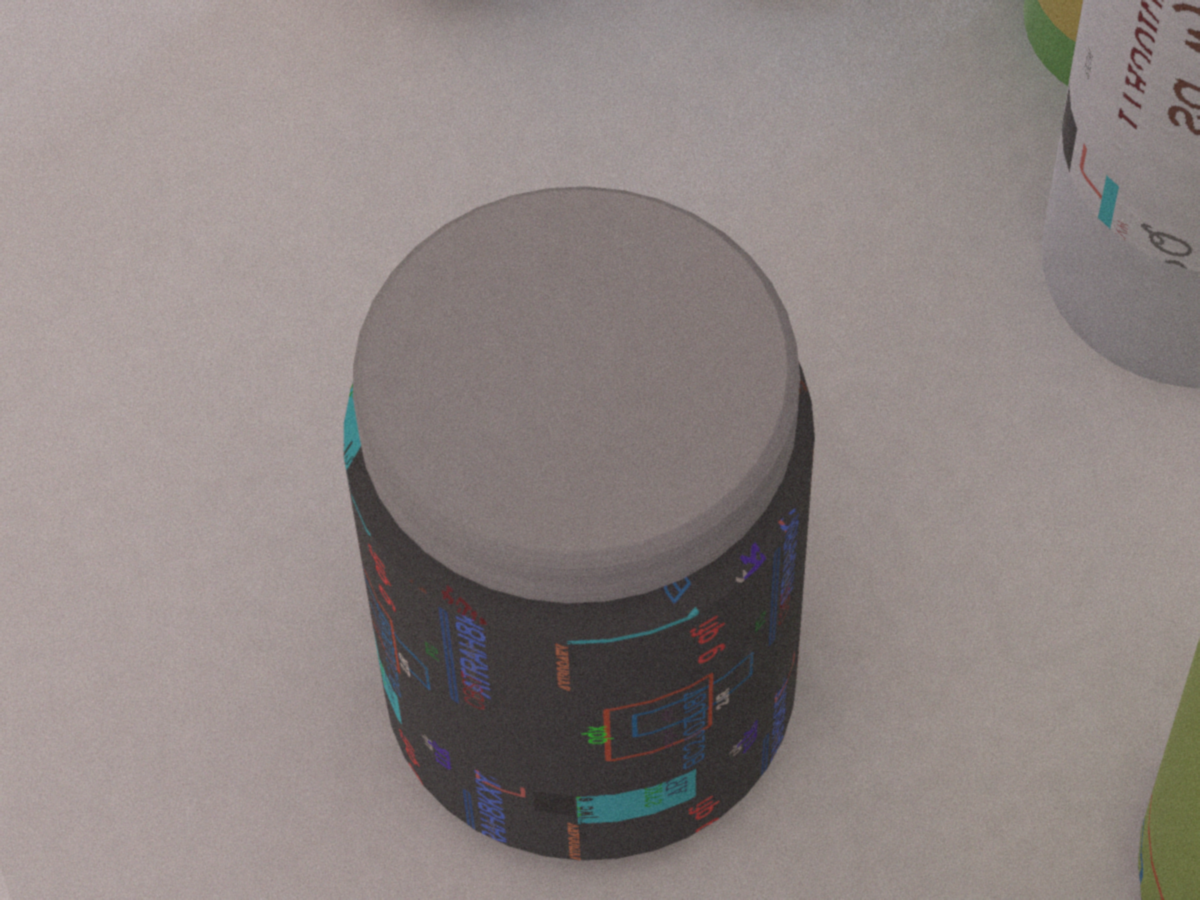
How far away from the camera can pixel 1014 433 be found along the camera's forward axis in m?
0.632

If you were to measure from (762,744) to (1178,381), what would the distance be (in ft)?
0.391

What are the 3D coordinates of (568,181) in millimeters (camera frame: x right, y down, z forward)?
(-6, -54, 663)

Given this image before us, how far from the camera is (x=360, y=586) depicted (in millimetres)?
618

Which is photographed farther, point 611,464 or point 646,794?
point 646,794

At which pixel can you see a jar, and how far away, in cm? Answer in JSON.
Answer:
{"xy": [582, 518], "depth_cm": 49.7}

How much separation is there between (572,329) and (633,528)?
3.6 centimetres

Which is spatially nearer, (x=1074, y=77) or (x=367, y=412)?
(x=367, y=412)

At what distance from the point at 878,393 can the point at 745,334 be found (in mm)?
129

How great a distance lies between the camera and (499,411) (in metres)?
0.506

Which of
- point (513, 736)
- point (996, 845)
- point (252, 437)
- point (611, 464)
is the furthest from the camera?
point (252, 437)

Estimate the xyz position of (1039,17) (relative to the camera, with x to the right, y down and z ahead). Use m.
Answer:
(0.089, -0.087, 0.667)

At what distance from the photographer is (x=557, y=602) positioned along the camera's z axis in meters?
0.507

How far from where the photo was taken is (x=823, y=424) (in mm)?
634

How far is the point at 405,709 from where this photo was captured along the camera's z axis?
56.8 centimetres

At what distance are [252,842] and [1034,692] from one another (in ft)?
0.474

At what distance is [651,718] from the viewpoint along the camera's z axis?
53.7 cm

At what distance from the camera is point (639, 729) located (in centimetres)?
53.9
